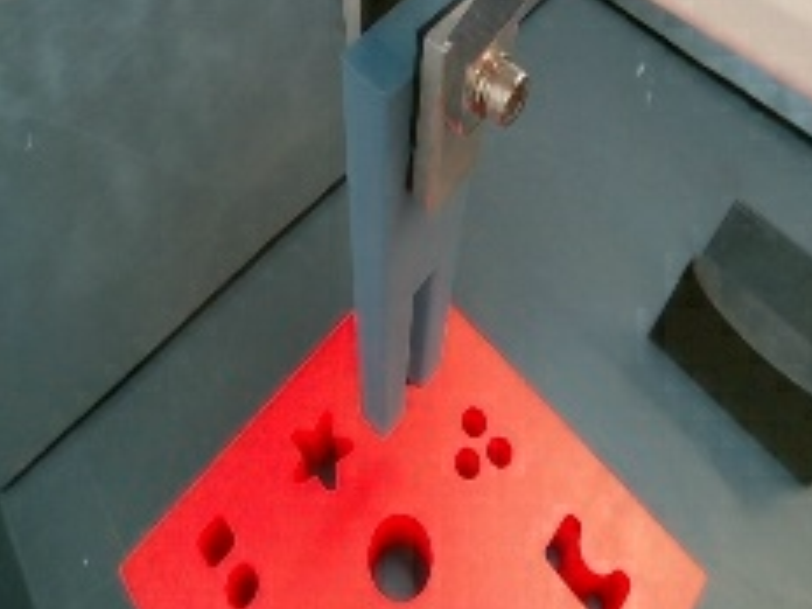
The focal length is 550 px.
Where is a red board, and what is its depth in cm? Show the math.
Location: (292, 607)
Edges: (173, 505), (642, 505)
Apparent size = 642 - 173 = 469 px
True size ≈ 27.0 cm
Distance = focal length × true size / apparent size = 550 × 27.0 / 469 = 31.7 cm
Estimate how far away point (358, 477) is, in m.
0.323
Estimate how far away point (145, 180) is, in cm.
38.6
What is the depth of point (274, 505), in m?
0.317
